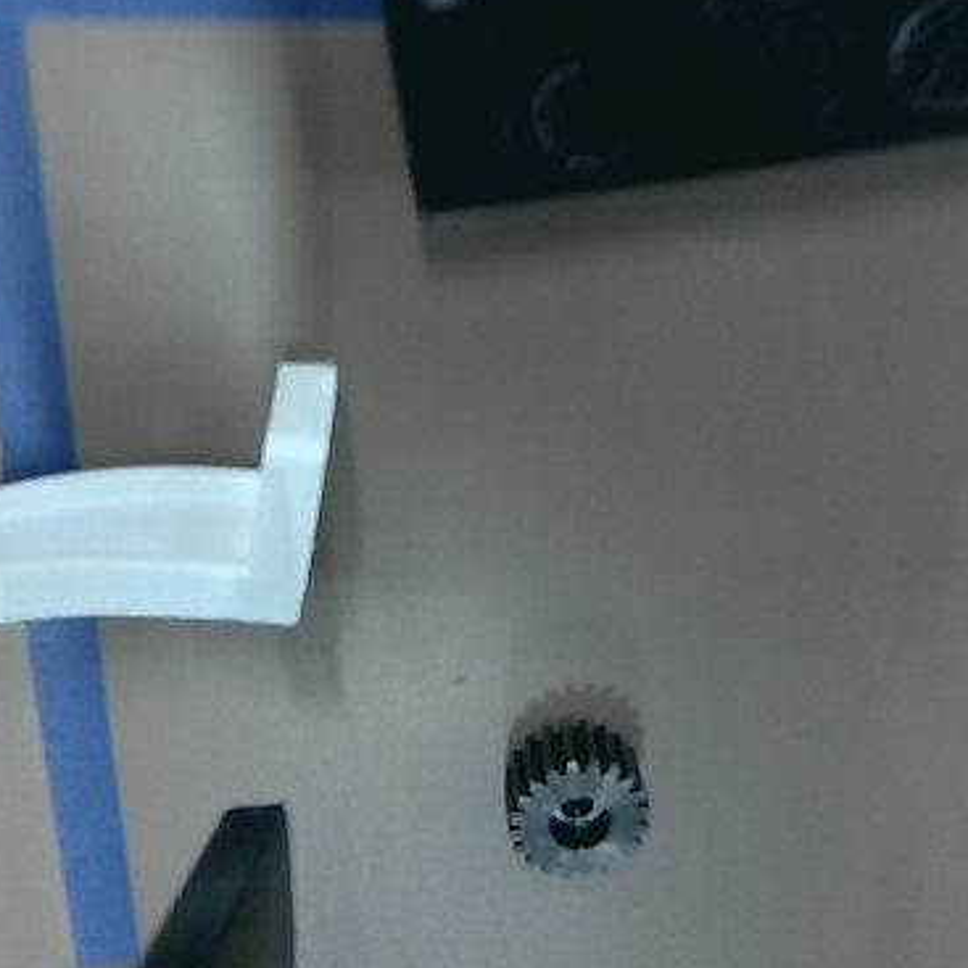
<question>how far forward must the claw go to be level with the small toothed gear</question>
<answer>Moving straight along its axis, the tool tip reaches the level of the small toothed gear after 1.9cm.</answer>
